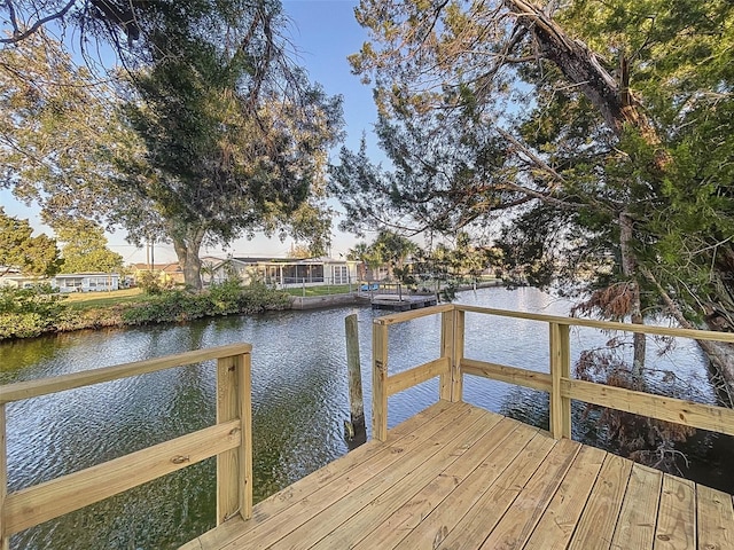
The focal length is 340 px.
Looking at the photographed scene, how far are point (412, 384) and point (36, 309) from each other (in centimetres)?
1141

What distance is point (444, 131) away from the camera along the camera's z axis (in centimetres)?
409

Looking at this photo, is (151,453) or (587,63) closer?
(151,453)

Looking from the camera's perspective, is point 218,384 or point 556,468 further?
point 556,468

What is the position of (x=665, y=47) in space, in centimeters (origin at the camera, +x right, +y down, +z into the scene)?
(258, -197, 297)

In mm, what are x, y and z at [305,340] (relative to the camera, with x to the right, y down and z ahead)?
(-1679, 1805, 9414)

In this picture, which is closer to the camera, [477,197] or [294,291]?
[477,197]

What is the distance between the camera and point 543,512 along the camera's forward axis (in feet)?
4.80

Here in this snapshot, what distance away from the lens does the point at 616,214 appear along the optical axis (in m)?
2.87

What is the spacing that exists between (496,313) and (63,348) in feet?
32.9

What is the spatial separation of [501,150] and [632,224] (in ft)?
5.19

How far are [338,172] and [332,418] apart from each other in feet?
11.5

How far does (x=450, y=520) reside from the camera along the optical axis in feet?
4.66

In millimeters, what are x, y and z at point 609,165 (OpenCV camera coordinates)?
(1886, -851, 2674)

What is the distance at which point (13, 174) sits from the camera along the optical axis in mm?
7988

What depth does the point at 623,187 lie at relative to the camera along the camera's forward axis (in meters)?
2.64

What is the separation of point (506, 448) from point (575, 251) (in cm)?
312

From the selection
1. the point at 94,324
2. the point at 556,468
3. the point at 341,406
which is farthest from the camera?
the point at 94,324

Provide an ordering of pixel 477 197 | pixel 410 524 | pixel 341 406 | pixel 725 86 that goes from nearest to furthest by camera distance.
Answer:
1. pixel 410 524
2. pixel 725 86
3. pixel 477 197
4. pixel 341 406

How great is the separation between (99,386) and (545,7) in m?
8.51

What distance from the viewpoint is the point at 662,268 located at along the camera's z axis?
257cm

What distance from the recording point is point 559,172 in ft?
12.7

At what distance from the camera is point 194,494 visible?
3521mm
